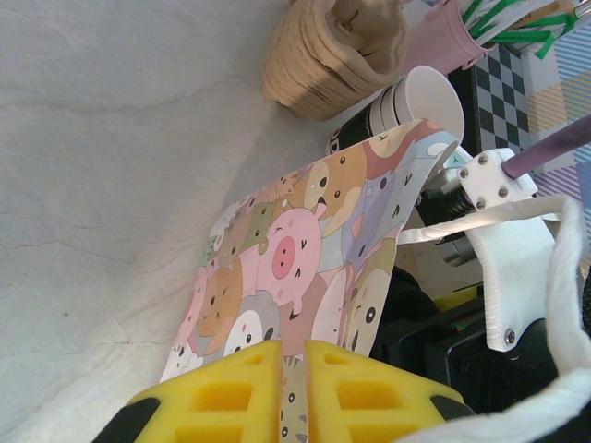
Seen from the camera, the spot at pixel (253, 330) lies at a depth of 205 mm.
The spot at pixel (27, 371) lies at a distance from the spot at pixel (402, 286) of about 280 mm.
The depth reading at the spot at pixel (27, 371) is 270 mm.
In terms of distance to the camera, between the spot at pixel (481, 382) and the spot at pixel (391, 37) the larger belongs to the spot at pixel (391, 37).
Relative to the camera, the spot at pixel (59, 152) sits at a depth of 306 mm.
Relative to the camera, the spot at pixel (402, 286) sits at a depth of 222 mm.
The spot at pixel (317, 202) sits 201 mm from the camera.
